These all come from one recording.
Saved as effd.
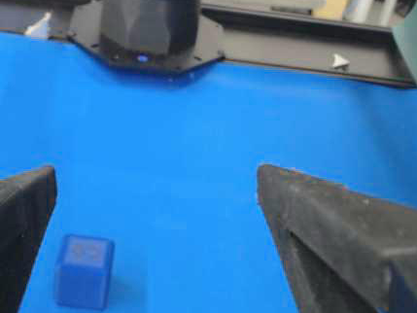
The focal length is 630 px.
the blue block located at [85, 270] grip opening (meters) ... 0.038
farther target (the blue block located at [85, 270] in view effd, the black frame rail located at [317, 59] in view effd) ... black frame rail
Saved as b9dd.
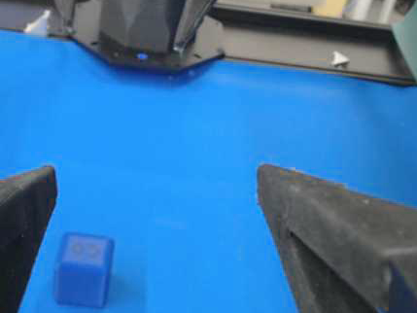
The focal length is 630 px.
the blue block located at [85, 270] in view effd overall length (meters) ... 0.055
